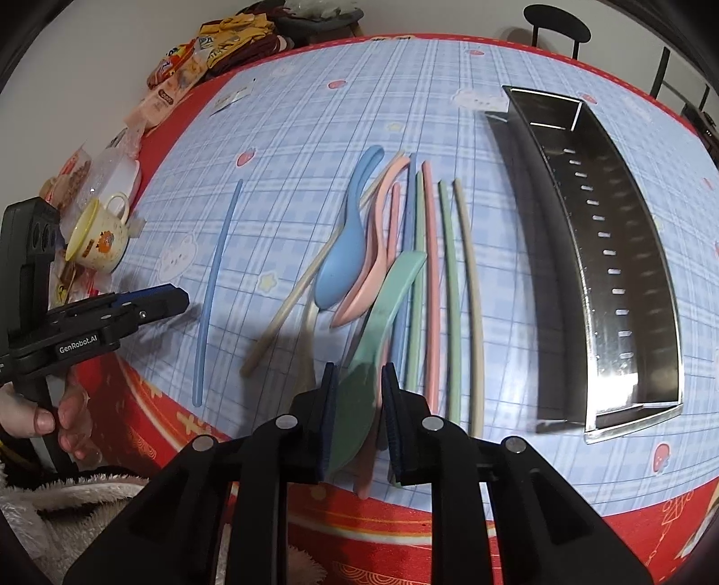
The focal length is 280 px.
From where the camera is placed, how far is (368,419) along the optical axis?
146mm

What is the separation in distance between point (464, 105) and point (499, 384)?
0.272 m

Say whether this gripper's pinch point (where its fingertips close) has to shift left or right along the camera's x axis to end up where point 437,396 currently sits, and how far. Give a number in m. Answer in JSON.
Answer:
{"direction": "right", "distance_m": 0.046}

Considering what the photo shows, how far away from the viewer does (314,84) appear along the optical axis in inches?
12.01

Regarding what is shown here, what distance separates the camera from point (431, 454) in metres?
0.065

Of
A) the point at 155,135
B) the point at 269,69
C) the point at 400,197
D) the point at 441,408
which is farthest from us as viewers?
the point at 155,135

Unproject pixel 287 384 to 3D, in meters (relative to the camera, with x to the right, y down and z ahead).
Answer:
(-0.048, 0.059, 0.180)

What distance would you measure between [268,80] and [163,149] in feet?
0.799

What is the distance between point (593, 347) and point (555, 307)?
2.09 inches

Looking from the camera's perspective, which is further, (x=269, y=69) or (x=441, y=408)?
(x=269, y=69)

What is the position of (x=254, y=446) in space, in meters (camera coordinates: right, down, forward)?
(-0.028, 0.040, 0.063)

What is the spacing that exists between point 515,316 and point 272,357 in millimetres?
168

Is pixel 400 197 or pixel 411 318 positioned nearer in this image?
pixel 411 318

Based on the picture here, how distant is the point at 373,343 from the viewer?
0.155 meters

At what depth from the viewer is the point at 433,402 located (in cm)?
15.2

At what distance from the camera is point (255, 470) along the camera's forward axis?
0.178ft

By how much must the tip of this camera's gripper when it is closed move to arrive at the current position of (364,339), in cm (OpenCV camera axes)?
(0.3, -1.4, 2.8)

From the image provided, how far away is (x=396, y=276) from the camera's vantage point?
0.163m

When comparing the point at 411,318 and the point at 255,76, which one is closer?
the point at 411,318

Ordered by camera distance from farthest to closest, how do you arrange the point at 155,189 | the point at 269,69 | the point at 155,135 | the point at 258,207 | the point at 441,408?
the point at 155,135
the point at 269,69
the point at 155,189
the point at 258,207
the point at 441,408

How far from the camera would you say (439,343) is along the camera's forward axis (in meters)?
0.163

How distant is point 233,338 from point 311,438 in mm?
157

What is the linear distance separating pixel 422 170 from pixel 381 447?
20.9cm

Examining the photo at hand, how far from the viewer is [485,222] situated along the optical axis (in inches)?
7.15

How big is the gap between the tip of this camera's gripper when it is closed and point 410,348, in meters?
0.049

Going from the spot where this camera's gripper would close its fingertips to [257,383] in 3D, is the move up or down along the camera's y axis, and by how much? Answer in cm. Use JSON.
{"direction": "down", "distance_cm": 2.5}

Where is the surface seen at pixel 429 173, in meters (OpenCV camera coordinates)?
(0.058, -0.102, 0.203)
